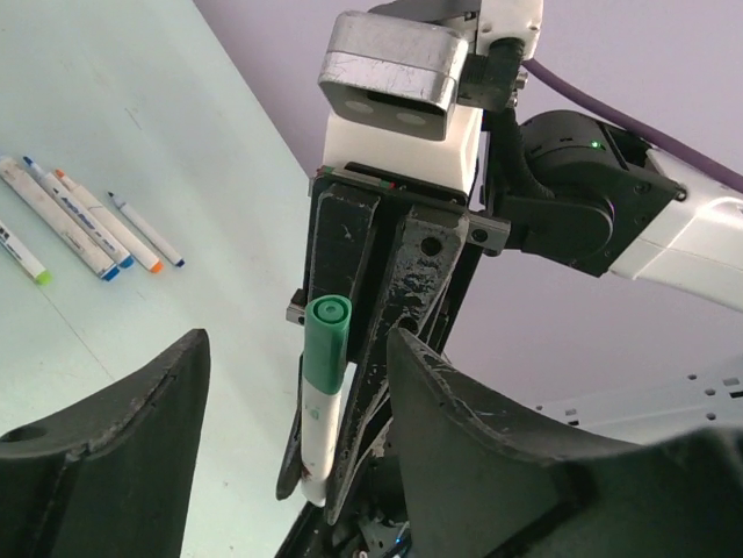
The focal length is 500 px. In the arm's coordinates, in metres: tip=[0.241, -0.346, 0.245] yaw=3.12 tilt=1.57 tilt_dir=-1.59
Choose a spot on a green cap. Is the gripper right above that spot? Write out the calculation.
Green cap: pixel (329, 310)
Spot straight below the gripper: (1, 500)
Offset right in the image ≈ -0.008 m, ignoring height (the point only appears right of the landing spot because of the viewpoint)
Offset up in the image ≈ -0.004 m
Image right, in the arm's axes = (cos(yaw), sin(yaw)) = (cos(3.12), sin(3.12)) = (-1.000, 0.022)
Image up, in the arm's axes = (-sin(yaw), cos(yaw)) = (-0.022, -1.000)
Move = offset right × image right + offset up × image up = -0.008 × (-1.000, 0.022) + (-0.004) × (-0.022, -1.000) = (0.008, 0.004) m
Target = tip + move = (0.241, -0.346) + (0.008, 0.004) = (0.249, -0.342) m
Length of the move = √(0.008² + 0.004²) = 0.009 m
Lined up (within 0.02 m)? 0.009 < 0.02, so yes
